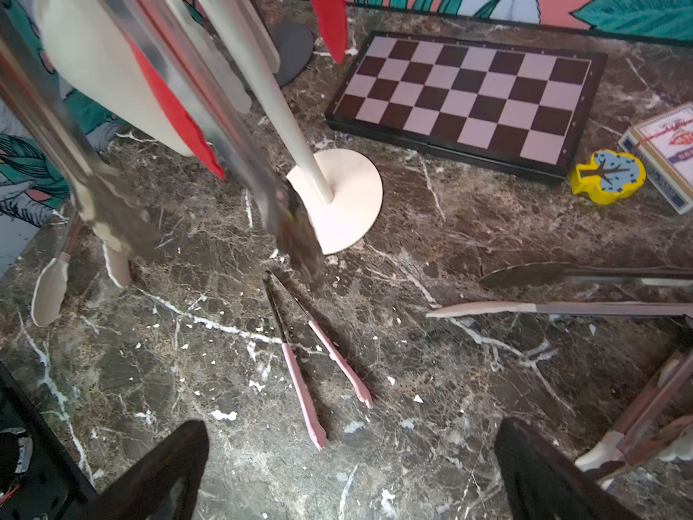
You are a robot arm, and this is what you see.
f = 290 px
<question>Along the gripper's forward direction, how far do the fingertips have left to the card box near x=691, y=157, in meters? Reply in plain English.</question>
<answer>Along the gripper's pointing direction, the card box near x=691, y=157 lies ahead of the fingertips by 0.220 m.</answer>
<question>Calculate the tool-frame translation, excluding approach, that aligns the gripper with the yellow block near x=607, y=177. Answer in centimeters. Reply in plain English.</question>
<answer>The in-plane displacement from the gripper axis to the yellow block near x=607, y=177 amounts to 25.0 cm right and 3.5 cm up.</answer>
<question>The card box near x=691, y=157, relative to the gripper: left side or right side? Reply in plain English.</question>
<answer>In the photo, the card box near x=691, y=157 is found to the right of the gripper.</answer>
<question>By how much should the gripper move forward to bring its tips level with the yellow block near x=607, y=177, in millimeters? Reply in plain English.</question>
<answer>Along where the gripper points, the separation between its tips and the yellow block near x=607, y=177 is 228 mm.</answer>
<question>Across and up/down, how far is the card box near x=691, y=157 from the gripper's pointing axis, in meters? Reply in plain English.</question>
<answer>In the gripper's frame, pointing the fingers straight at the card box near x=691, y=157 calls for a shift of 0.313 m right and 0.053 m up.</answer>
